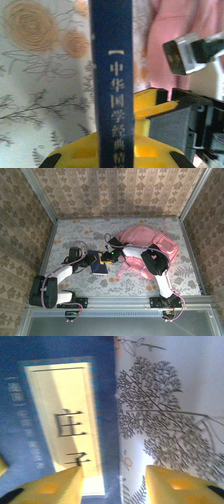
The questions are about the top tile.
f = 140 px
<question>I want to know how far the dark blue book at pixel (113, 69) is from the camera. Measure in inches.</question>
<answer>roughly 1.7 inches</answer>
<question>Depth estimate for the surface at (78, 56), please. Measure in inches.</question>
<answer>roughly 5.9 inches</answer>
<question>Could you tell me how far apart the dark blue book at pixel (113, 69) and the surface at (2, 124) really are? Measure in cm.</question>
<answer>roughly 10.4 centimeters</answer>
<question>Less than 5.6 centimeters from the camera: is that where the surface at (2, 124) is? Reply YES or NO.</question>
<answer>NO</answer>
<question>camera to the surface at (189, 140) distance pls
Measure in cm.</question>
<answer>roughly 12.7 centimeters</answer>
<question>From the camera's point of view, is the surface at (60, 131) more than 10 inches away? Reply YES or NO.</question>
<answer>NO</answer>
